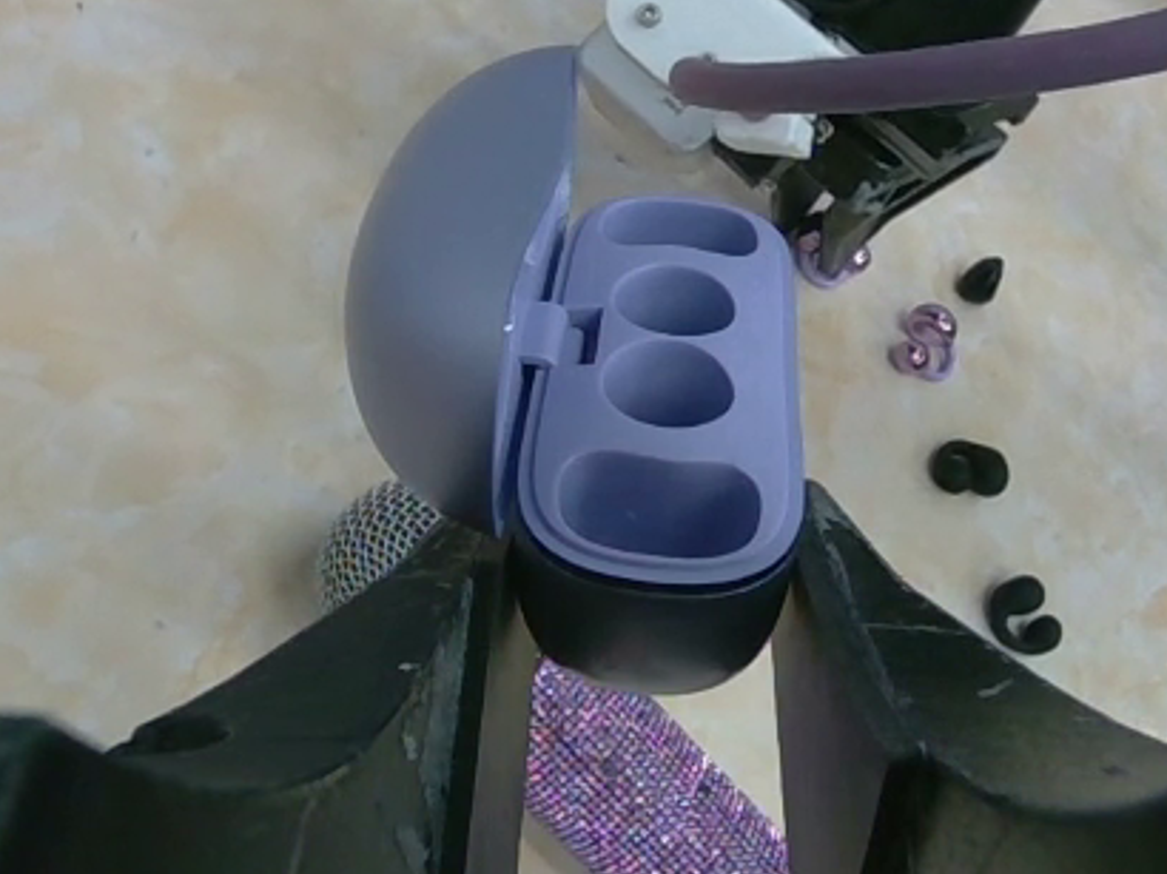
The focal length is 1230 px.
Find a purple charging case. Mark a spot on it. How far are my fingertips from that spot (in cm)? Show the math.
Where the fingertips would meet: pixel (649, 510), depth ≈ 14.9 cm
Purple charging case: pixel (564, 348), depth ≈ 12.3 cm
Ahead = object depth - fingertip depth = 12.3 - 14.9 = -2.6 cm
Right of the fingertips ≈ -0.8 cm
Down from the fingertips ≈ -1.9 cm
Distance = sqrt(ahead^2 + right^2 + down^2) = sqrt((-2.6)^2 + (-0.8)^2 + (-1.9)^2) = 3.3 cm
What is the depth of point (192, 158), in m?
0.36
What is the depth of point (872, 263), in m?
0.47
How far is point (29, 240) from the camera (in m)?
0.33
